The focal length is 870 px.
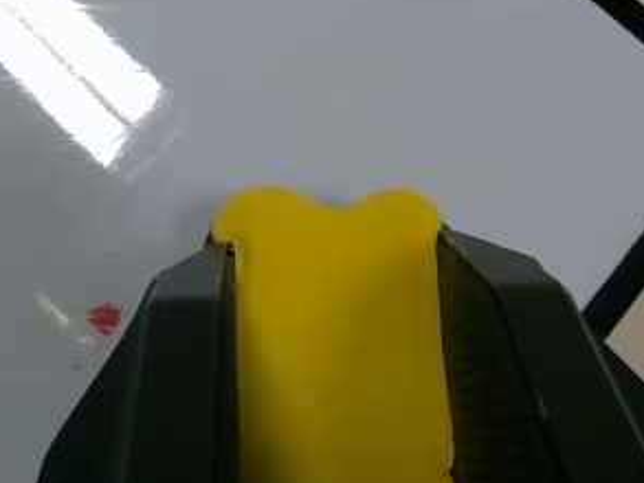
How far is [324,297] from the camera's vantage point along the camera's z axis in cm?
9.8

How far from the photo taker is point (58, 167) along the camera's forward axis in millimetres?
128

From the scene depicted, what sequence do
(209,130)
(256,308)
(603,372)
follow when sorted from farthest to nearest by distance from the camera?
(209,130) → (256,308) → (603,372)

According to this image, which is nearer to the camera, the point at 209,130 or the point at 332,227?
the point at 332,227

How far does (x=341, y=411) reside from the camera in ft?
0.31

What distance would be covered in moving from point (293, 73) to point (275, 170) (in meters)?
0.02

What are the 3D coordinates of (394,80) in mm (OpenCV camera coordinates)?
(11, -25, 135)

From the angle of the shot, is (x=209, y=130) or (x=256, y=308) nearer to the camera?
(x=256, y=308)

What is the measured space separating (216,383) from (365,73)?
0.249 feet

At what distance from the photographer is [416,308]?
99 mm

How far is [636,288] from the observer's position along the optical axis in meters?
0.14

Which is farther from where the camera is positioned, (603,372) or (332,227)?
(332,227)

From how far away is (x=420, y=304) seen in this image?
0.10m

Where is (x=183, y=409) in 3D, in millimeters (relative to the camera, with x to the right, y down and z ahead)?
(-11, 13, 68)

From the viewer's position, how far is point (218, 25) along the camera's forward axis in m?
0.13

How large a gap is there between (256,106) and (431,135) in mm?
27

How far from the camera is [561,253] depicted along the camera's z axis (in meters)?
0.14

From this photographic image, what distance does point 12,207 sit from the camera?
12.6 cm

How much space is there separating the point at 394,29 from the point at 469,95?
0.02 m

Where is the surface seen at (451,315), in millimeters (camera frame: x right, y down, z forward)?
(14, 8, 94)

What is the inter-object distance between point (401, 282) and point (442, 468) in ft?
0.07

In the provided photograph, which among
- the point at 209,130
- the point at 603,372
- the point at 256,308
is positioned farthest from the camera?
the point at 209,130
